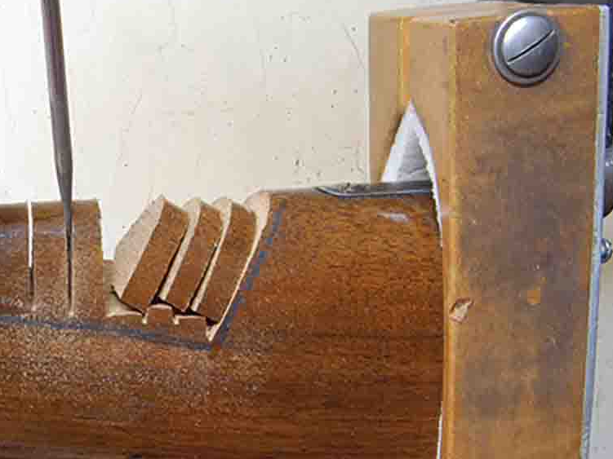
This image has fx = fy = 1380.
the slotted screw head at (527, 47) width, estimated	25 millimetres.
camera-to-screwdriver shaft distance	507 millimetres.
